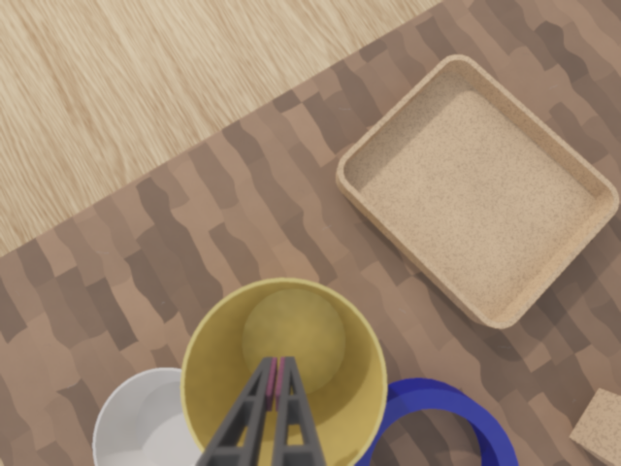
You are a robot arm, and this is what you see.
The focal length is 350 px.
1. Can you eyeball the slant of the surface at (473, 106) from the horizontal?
0°
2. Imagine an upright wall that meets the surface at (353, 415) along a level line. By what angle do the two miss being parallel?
3°
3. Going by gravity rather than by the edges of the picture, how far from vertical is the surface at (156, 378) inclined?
31°
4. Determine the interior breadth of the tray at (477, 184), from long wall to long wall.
118 millimetres
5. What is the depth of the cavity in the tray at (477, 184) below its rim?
14 millimetres
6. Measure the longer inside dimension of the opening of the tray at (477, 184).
143 millimetres
